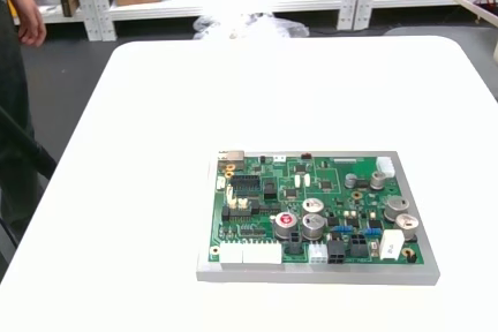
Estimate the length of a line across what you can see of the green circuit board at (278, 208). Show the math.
Real span: about 16.1 cm
Edges: (213, 207), (385, 210)
Span in the image = sqrt((385 - 213)^2 + (210 - 207)^2) = 172 px
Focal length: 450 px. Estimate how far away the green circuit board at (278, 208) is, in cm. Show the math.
Distance from the camera = focal length * real span / span in the image = 450 * 16.1 / 172 = 42.1 cm
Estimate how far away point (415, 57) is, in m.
0.94
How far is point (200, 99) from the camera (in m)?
0.86
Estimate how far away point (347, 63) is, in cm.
93.4
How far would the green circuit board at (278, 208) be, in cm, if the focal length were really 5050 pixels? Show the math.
Distance from the camera = focal length * real span / span in the image = 5050 * 16.1 / 172 = 472.7 cm
